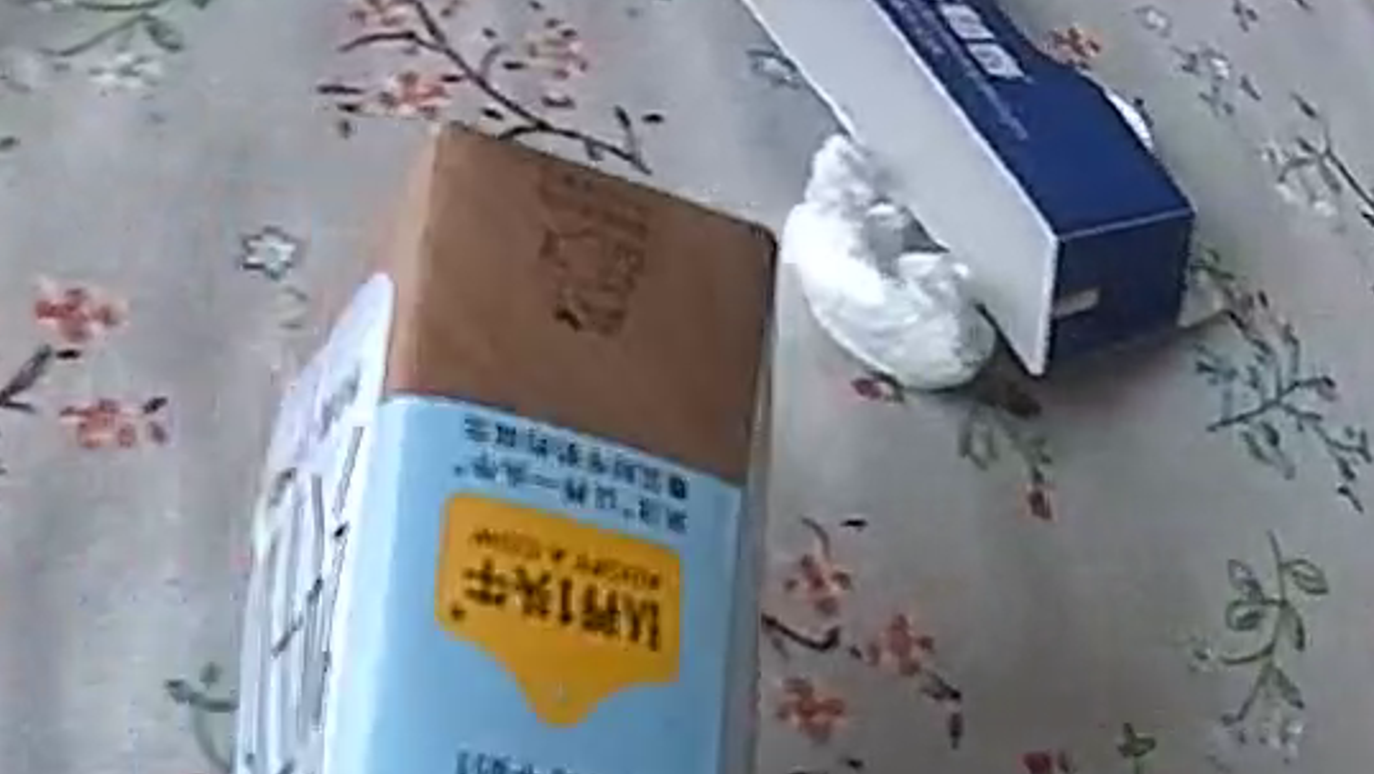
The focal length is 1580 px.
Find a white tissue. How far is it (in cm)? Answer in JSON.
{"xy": [877, 284], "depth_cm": 22.5}
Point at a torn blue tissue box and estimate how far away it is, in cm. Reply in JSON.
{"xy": [1004, 146], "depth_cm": 23.4}
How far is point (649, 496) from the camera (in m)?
0.12
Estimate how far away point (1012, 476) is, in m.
0.25
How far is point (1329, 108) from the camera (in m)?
0.33
